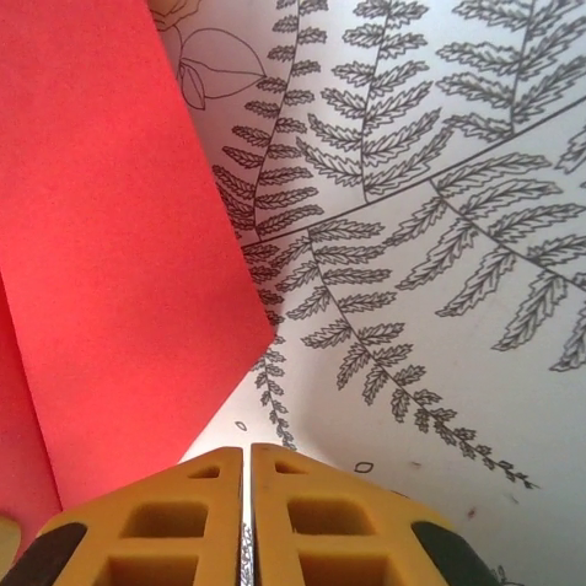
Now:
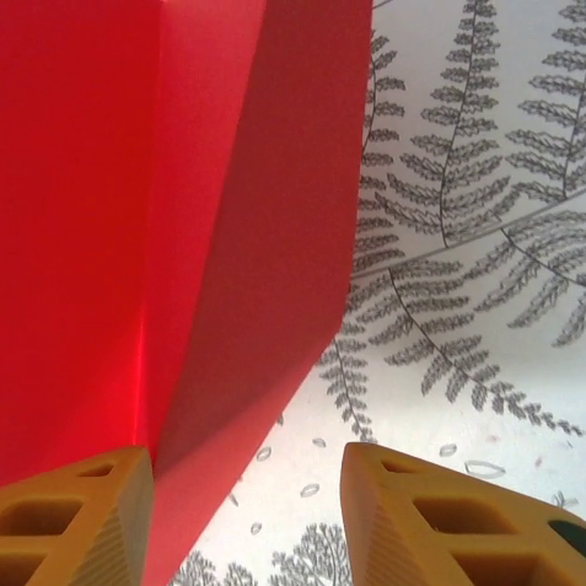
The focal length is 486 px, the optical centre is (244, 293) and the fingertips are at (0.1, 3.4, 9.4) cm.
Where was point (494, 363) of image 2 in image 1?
[418, 362]
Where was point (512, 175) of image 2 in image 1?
[444, 105]
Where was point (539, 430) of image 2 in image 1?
[474, 468]
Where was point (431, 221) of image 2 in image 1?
[352, 170]
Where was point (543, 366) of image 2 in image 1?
[480, 377]
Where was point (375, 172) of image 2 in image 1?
[296, 113]
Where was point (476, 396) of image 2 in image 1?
[396, 402]
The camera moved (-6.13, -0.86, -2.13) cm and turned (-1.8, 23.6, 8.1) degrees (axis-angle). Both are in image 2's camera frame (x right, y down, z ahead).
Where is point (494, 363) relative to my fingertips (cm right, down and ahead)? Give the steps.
Same point in image 1: (418, 362)
Lens distortion: small
Corrected for the turn = (418, 362) rotated by (1.8, -23.6, -8.1) degrees = (218, 333)
Shift in x = 218 - 494 = -276 px
Pixels from centre = 218 - 244 = -26 px
Depth = (focal length * move right - pixels from centre * move ahead) / shift = (486 * (-6.13) - (-26) * (-2.13)) / (-276) = (-2979.18 - 55.38) / (-276) = -3034.56 / (-276) = 11.0 cm
Right of the camera = (x - centre x) * depth / focal length = (494 - 244) * 11.0 / 486 = 5.7 cm
Down from the camera = (y - centre y) * depth / focal length = (363 - 293) * 11.0 / 486 = 1.6 cm
Offset = (right, down, depth) - fingertips = (5.7, 1.6, 11.0) - (0.1, 3.4, 9.4) = (5.6, -1.8, 1.6) cm
Between the fingers? no
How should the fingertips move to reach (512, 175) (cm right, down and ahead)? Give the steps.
Same point in image 1: (444, 105)
Lens distortion: small
Corrected for the turn = (444, 105) rotated by (1.8, -23.6, -8.1) degrees = (208, 89)
Shift in x = 208 - 512 = -304 px
Pixels from centre = 208 - 244 = -36 px
Depth = (focal length * move right - pixels from centre * move ahead) / shift = (486 * (-6.13) - (-36) * (-2.13)) / (-304) = (-2979.18 - 76.68) / (-304) = -3055.86 / (-304) = 10.1 cm
Right of the camera = (x - centre x) * depth / focal length = (512 - 244) * 10.1 / 486 = 5.6 cm
Down from the camera = (y - centre y) * depth / focal length = (175 - 293) * 10.1 / 486 = -2.5 cm
Offset = (right, down, depth) - fingertips = (5.6, -2.5, 10.1) - (0.1, 3.4, 9.4) = (5.5, -5.9, 0.7) cm
Between the fingers? no
